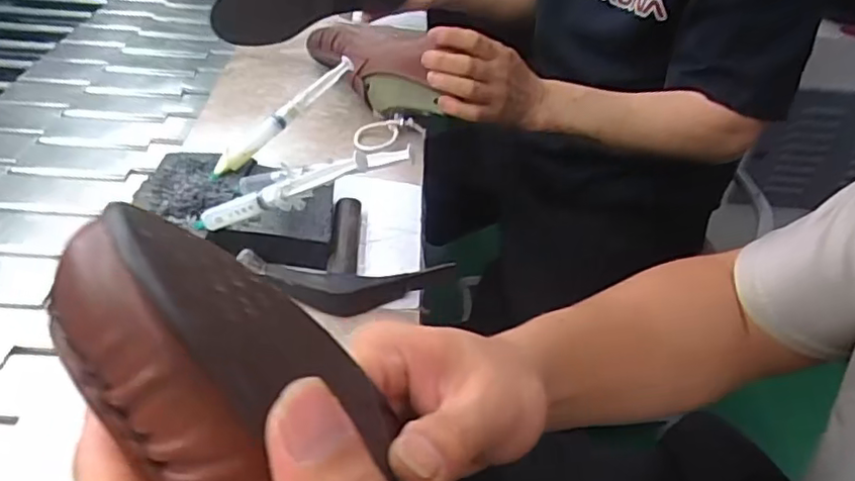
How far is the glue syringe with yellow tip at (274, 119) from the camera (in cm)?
56.7
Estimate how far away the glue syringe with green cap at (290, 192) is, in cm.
45.9
